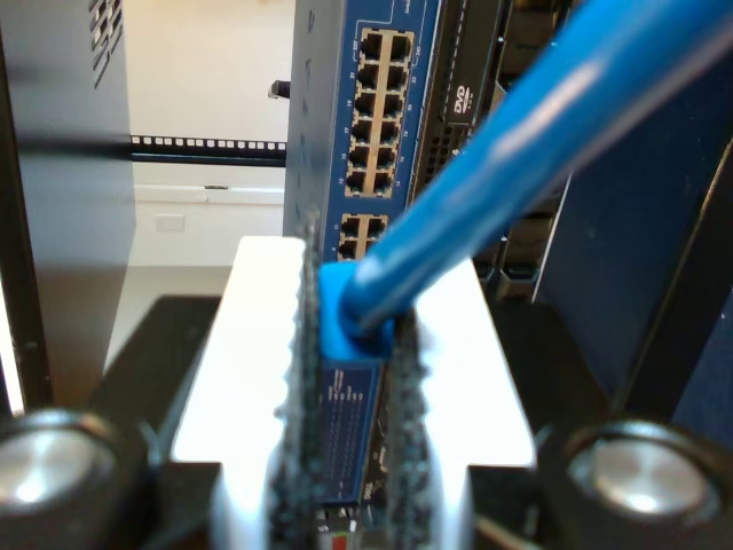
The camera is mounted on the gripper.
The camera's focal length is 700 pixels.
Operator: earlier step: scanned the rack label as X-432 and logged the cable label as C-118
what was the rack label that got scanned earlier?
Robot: the rack label was scanned as X-432.
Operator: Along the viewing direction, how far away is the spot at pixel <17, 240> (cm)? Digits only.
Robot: 34.8
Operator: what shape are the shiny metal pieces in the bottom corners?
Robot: round, like discs
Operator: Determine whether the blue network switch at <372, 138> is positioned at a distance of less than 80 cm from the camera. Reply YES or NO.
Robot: YES.
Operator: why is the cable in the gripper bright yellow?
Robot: it's not yellow, the cable in the gripper is blue.
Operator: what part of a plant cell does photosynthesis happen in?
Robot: the chloroplast
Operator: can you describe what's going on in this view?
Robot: a gripper with two white-sided jaws is holding a blue cable right in front of the camera. behind it there's rack equipment turned on its side, including a blue unit with rows of network ports. a pale wall shows through the gap on the left.
